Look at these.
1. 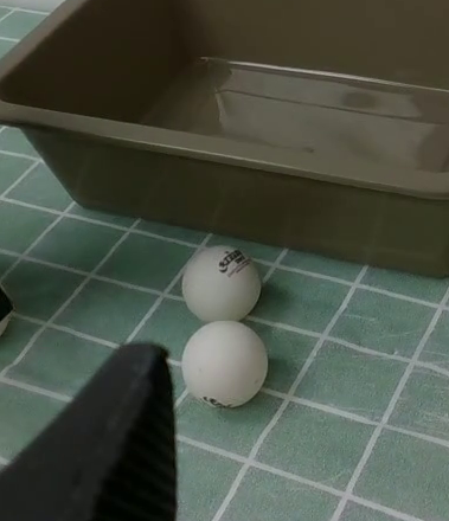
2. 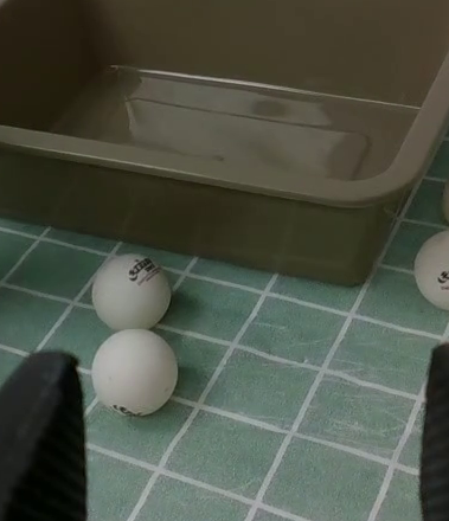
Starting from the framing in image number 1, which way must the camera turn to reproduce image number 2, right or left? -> right
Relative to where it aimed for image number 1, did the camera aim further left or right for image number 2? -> right
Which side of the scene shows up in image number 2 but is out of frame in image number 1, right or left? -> right
